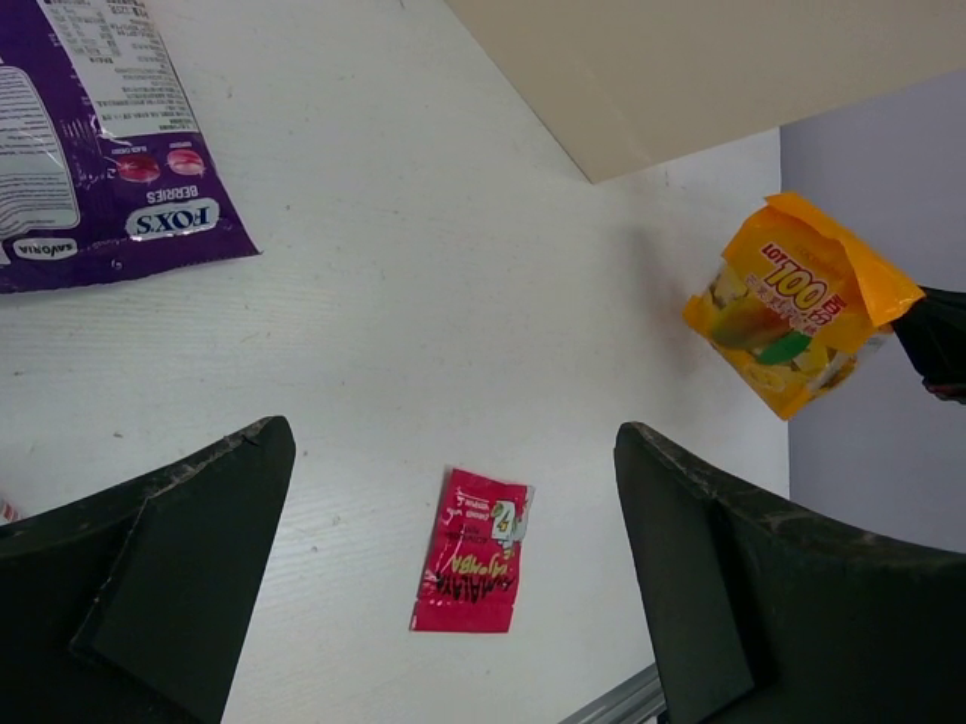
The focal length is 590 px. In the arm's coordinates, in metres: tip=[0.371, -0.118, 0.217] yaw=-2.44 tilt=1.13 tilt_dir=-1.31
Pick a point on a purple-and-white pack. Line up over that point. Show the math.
Purple-and-white pack: pixel (112, 192)
Where the gripper would land: (198, 423)
Offset right in the image: about -0.050 m
Offset up in the image: about 0.097 m
Image right, in the arm's axes = (cos(yaw), sin(yaw)) = (cos(-2.44), sin(-2.44)) = (-0.764, -0.645)
Image up, in the arm's axes = (-sin(yaw), cos(yaw)) = (0.645, -0.764)
Move = offset right * image right + offset up * image up = -0.050 * (-0.764, -0.645) + 0.097 * (0.645, -0.764) = (0.101, -0.042) m
Goal = tip + move = (0.371, -0.118) + (0.101, -0.042) = (0.472, -0.160) m
Length of the move = sqrt(0.101^2 + (-0.042)^2) = 0.109 m
Lined up before the move (within 0.02 m)? 0.109 >= 0.02, so no
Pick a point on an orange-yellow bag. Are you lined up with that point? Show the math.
Orange-yellow bag: pixel (800, 297)
Where the gripper would land: (198, 423)
Offset right in the image: about 0.395 m
Offset up in the image: about 0.094 m
Image right, in the arm's axes = (cos(yaw), sin(yaw)) = (cos(-2.44), sin(-2.44)) = (-0.764, -0.645)
Image up, in the arm's axes = (-sin(yaw), cos(yaw)) = (0.645, -0.764)
Move = offset right * image right + offset up * image up = 0.395 * (-0.764, -0.645) + 0.094 * (0.645, -0.764) = (-0.241, -0.327) m
Goal = tip + move = (0.371, -0.118) + (-0.241, -0.327) = (0.130, -0.445) m
Length of the move = sqrt((-0.241)^2 + (-0.327)^2) = 0.406 m
Lined up (within 0.02 m)? 0.406 >= 0.02, so no
